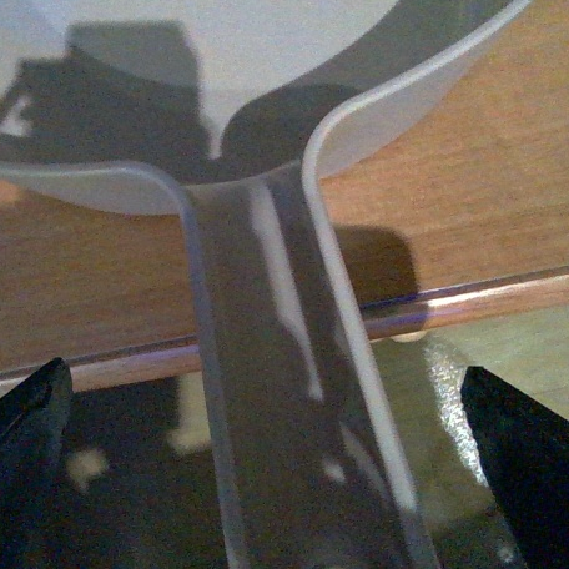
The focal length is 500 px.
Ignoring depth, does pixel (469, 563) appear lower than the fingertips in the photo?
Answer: yes
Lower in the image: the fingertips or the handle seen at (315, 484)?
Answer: the handle seen at (315, 484)
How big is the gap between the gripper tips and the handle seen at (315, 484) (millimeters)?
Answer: approximately 23 mm
